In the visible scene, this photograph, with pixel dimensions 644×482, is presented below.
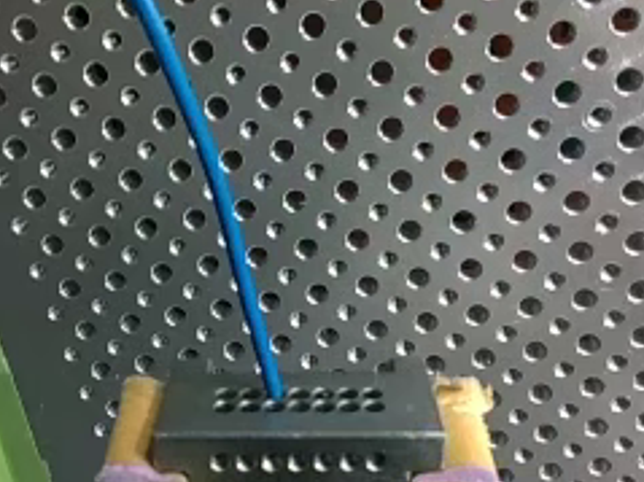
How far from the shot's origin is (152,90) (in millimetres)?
293

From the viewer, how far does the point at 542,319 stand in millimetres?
318

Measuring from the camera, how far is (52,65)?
29.2 centimetres

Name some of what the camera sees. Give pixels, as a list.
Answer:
- blue cable [211, 170]
- grey metal connector [292, 445]

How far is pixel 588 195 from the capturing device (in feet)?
0.980

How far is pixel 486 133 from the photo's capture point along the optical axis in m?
0.294

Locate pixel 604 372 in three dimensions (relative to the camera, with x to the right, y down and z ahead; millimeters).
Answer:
(113, 53, 326)

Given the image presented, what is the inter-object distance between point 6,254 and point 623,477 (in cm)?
27.6

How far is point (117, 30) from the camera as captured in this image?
0.938 feet

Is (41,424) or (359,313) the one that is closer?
(359,313)

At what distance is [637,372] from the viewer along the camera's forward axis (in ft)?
1.066

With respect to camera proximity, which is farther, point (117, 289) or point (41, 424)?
point (41, 424)

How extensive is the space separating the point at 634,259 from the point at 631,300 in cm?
1.7

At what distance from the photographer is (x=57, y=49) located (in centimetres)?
29.3

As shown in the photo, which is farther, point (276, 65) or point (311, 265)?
point (311, 265)

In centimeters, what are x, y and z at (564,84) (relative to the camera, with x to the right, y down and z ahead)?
(8.3, -5.4, 28.7)

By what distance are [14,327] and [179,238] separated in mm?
86

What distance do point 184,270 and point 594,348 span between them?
165 millimetres
